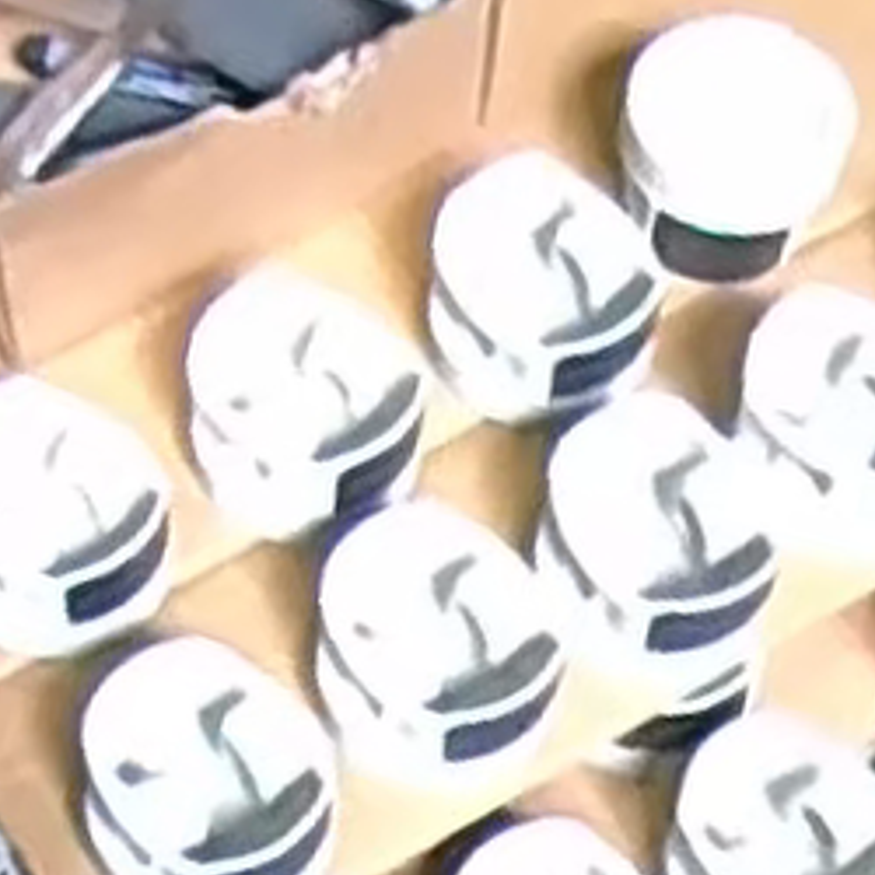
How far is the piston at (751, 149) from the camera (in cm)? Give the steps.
Edges: (732, 14), (732, 285)
Actual size ≈ 9.4 cm
Apparent size = 285 − 14 = 271 px
Focal length ≈ 2390 px
Depth = focal length × actual size ÷ apparent size = 2390 × 9.4 ÷ 271 = 82.9 cm
